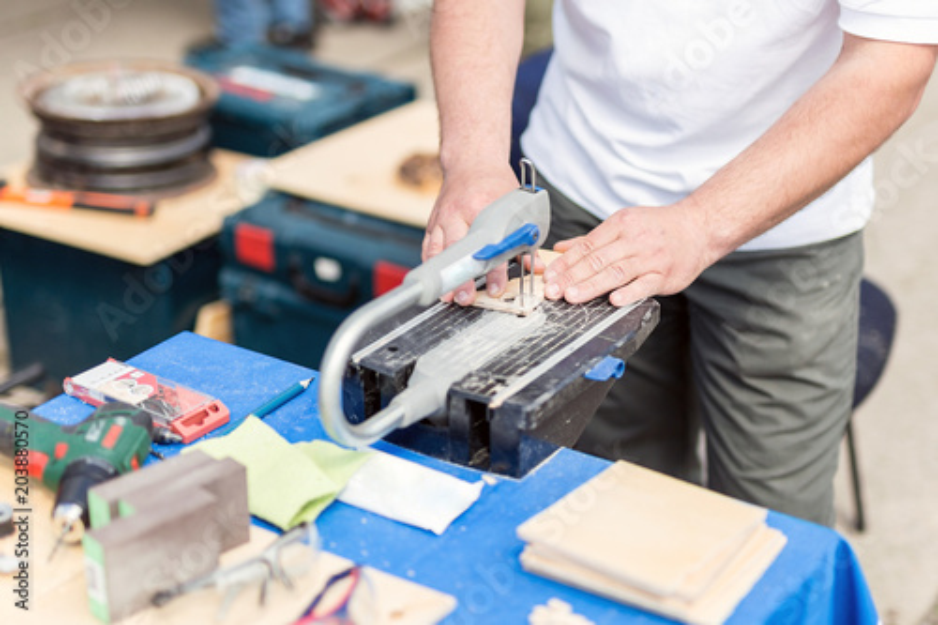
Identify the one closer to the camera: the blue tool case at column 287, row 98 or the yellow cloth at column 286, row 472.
Going with the yellow cloth.
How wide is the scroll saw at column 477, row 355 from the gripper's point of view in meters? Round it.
About 0.3 metres.
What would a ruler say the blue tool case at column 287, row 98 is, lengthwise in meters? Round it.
0.5 metres.
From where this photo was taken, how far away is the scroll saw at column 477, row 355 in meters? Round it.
Roughly 2.2 metres.
